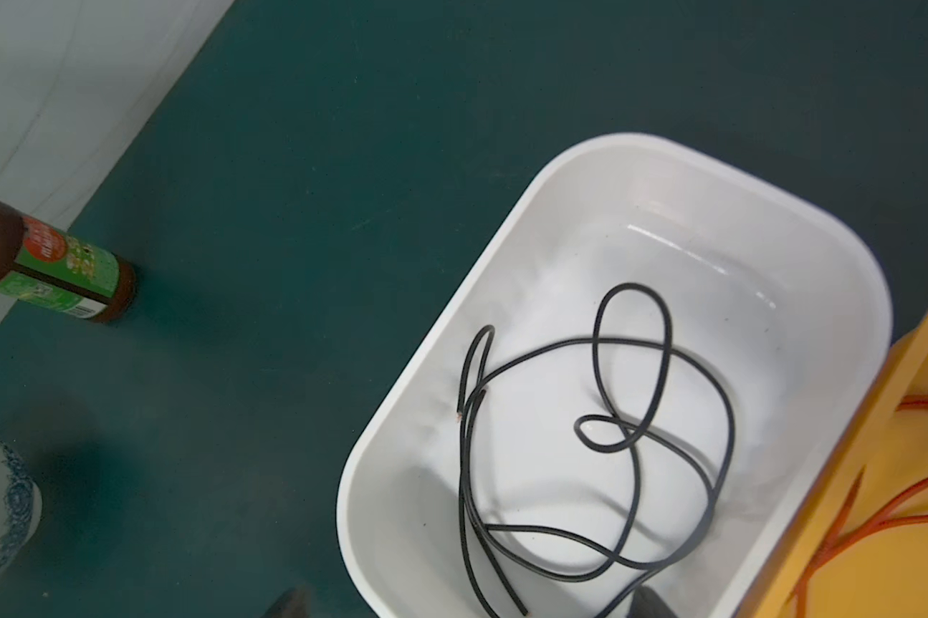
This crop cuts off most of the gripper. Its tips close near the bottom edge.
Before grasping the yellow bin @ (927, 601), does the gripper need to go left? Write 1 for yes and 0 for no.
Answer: 0
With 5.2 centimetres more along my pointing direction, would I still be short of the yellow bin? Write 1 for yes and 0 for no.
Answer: 1
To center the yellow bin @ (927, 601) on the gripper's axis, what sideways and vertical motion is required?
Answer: right by 20.9 centimetres, down by 10.9 centimetres
